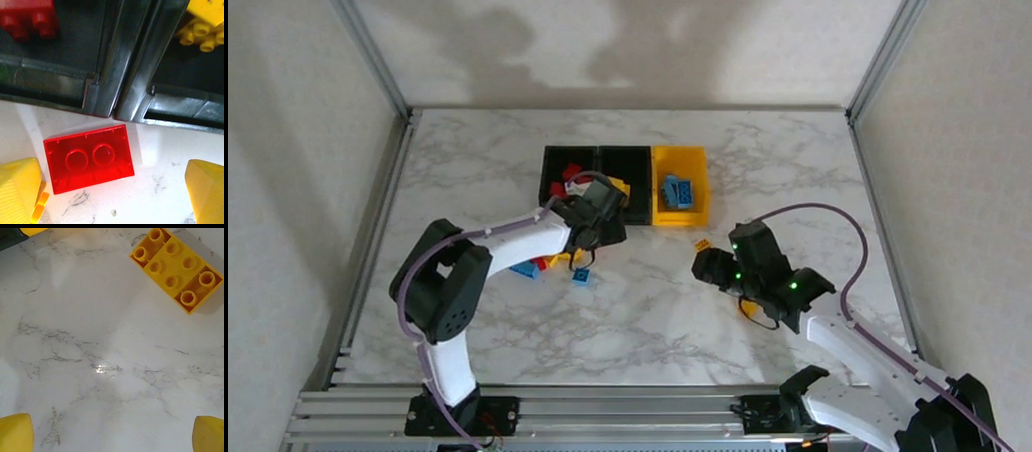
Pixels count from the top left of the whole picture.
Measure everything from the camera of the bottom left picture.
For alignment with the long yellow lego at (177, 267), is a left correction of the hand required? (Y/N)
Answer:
N
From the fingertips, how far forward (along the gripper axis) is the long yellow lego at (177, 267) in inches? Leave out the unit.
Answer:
4.1
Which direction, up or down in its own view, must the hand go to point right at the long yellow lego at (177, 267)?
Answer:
up
